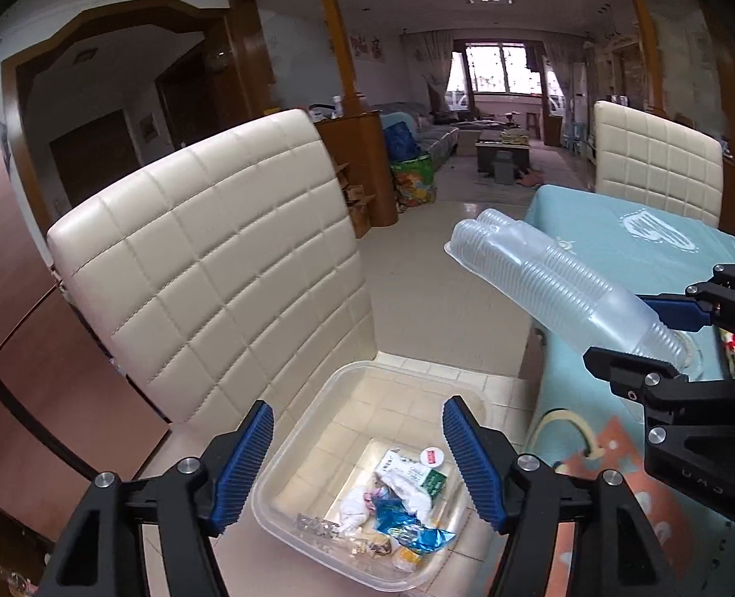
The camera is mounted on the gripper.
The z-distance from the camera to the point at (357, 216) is 2.1 meters.
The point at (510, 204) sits 2.4 meters from the camera.
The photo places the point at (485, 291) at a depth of 1.5 meters.
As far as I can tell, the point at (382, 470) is 0.4 meters from the camera.
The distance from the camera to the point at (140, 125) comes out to 2.6 meters.
